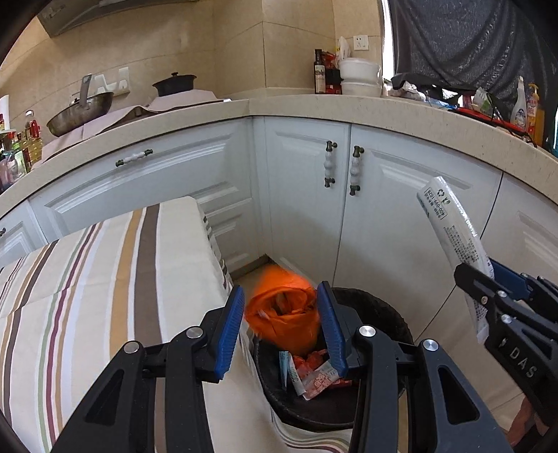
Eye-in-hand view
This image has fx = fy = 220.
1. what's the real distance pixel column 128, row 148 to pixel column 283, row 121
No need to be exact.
458 mm
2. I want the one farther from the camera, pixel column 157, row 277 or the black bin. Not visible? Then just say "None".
the black bin
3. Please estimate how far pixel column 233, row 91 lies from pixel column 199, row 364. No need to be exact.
1135 mm
